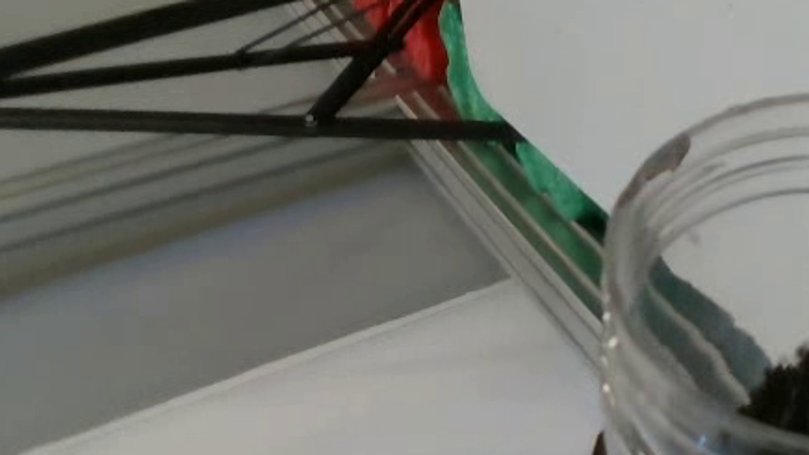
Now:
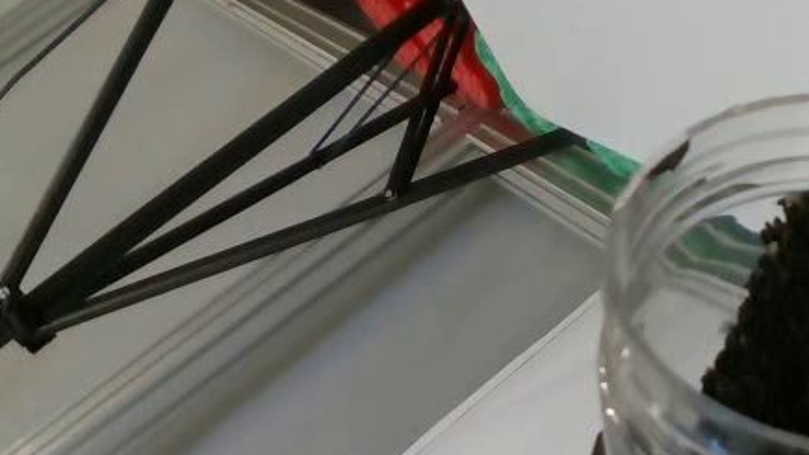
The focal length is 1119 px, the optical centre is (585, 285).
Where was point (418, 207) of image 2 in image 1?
[327, 145]
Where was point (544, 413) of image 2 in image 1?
[381, 388]
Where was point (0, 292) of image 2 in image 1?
out of view
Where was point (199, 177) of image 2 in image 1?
[121, 29]
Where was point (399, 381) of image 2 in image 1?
[243, 308]
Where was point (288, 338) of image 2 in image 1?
[142, 227]
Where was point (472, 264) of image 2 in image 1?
[357, 221]
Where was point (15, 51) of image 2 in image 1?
out of view
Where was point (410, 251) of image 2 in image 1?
[299, 187]
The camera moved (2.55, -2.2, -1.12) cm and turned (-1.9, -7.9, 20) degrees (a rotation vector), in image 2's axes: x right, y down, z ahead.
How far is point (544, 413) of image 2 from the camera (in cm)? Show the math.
Match in image 1: (381, 388)
Lens distortion: small
Without the rotation = (381, 388) rotated by (1.9, 7.9, -20) degrees = (575, 386)
Disparity in x = 575 - 544 = 31 px
Pixels from centre = 575 - 585 = -10 px
Depth = (focal length * move right - pixels from centre * move ahead) / disparity = (1119 * 2.55 - (-10) * (-1.12)) / 31 = (2853.45 - 11.2) / 31 = 2842.25 / 31 = 91.7 cm
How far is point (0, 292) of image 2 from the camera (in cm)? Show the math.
Match in image 1: out of view, so can't triangulate
Estimated depth ≈ 81.8 cm
